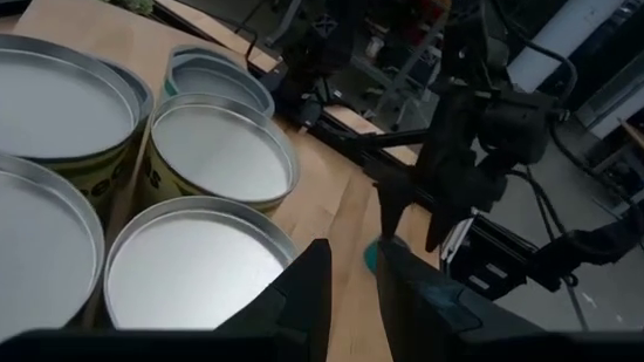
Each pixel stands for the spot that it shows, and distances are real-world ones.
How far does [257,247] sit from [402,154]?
690 millimetres

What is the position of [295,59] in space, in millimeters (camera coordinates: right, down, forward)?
(-44, -205, 647)

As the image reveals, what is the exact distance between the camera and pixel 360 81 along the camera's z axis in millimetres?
3192

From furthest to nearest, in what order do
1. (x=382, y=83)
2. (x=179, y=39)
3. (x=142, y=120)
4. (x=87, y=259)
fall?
1. (x=382, y=83)
2. (x=179, y=39)
3. (x=142, y=120)
4. (x=87, y=259)

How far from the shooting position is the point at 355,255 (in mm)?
534

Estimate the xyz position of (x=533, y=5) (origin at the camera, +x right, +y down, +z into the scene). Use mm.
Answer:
(2453, -2035, 4419)

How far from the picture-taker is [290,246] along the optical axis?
14.4cm

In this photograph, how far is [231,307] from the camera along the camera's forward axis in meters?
0.121

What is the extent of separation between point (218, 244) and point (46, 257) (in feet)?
0.165

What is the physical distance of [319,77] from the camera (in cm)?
67.8

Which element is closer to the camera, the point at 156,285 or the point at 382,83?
the point at 156,285

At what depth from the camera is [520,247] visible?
0.755m

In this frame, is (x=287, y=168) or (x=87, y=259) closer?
(x=87, y=259)

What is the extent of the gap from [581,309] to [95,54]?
307.7 cm

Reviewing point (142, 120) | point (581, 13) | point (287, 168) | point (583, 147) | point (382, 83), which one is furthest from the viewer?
point (583, 147)

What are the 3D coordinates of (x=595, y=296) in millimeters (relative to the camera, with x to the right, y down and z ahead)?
(2021, 857, 2732)

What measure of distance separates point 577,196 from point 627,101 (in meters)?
1.886

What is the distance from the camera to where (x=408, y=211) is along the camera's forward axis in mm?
686

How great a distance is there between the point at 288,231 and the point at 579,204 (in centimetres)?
410.5

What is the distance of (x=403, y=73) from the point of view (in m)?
2.728

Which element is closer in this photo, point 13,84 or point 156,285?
point 156,285

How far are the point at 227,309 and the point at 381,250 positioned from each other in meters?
0.056

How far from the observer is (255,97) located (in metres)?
0.239
